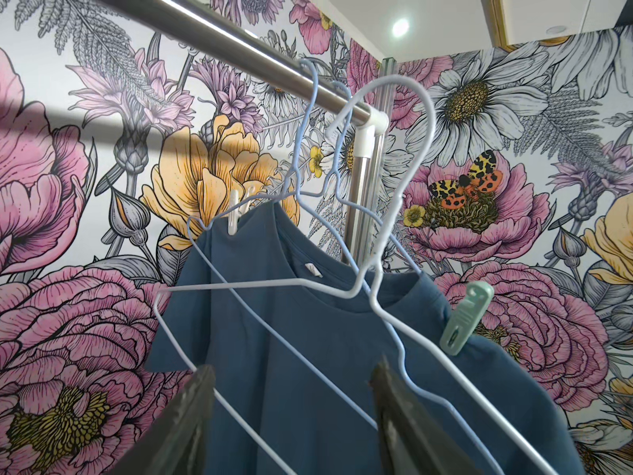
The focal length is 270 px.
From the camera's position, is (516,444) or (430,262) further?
(430,262)

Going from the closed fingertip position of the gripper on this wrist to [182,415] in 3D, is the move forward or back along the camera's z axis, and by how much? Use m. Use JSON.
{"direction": "back", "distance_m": 0.021}

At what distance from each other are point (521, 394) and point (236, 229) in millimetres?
309

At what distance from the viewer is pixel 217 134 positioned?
0.41 meters

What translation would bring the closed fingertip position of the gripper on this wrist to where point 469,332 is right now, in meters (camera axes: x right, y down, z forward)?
(0.111, 0.013, 0.096)

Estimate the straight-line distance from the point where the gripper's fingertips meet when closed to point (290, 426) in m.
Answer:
0.27

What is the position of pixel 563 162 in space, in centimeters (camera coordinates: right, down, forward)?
(50.1, -14.5, 58.3)

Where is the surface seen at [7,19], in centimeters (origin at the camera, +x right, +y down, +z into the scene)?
(-28.3, -18.7, 21.5)

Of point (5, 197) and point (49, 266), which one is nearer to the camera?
point (5, 197)

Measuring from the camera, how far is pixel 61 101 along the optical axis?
0.845ft

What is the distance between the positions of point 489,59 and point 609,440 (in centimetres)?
78.4

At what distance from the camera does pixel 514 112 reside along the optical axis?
2.032 feet

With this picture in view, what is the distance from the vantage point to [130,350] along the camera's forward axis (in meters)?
0.36

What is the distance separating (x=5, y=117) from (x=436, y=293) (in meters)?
0.42

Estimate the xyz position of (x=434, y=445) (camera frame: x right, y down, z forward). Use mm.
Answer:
(29, 47, 69)

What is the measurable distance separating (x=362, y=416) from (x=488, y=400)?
11.3cm

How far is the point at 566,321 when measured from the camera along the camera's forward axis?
1.992ft

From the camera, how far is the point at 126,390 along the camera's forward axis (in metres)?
0.37

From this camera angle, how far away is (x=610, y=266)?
1.843 ft

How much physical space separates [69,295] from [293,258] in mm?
270

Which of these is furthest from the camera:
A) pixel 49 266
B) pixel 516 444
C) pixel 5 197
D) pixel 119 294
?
pixel 119 294

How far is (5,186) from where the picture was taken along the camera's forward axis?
236 mm

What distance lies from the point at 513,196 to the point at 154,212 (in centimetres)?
72.8

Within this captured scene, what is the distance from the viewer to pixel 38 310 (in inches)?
10.83

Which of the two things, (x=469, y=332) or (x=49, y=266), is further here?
(x=49, y=266)

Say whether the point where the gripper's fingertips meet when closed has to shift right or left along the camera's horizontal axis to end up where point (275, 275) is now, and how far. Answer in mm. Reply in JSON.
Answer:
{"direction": "left", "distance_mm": 42}

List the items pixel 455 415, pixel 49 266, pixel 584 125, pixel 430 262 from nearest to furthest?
pixel 455 415 < pixel 49 266 < pixel 584 125 < pixel 430 262
